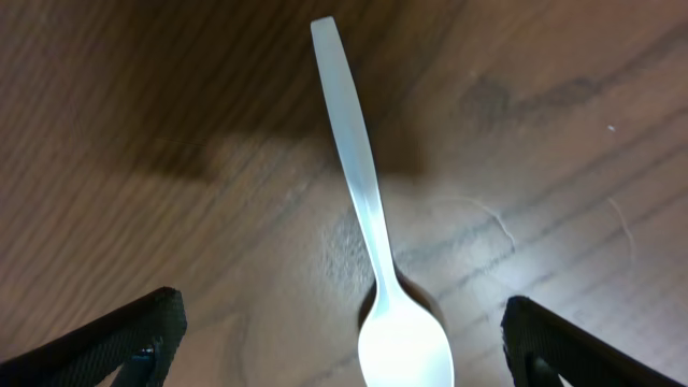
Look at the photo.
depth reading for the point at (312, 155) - 12.9 centimetres
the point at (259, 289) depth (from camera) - 14.8 centimetres
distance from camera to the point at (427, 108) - 12.1 centimetres
